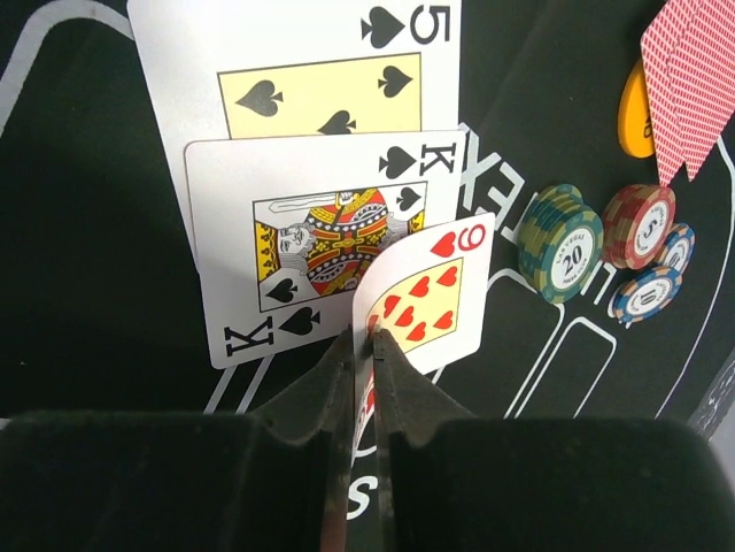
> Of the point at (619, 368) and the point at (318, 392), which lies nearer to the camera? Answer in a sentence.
The nearer one is the point at (318, 392).
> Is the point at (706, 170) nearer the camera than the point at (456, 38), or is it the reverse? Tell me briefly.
Going with the point at (456, 38).
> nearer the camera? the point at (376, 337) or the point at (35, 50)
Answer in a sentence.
The point at (35, 50) is the nearer one.
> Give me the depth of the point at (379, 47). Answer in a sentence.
It's about 119 mm away.
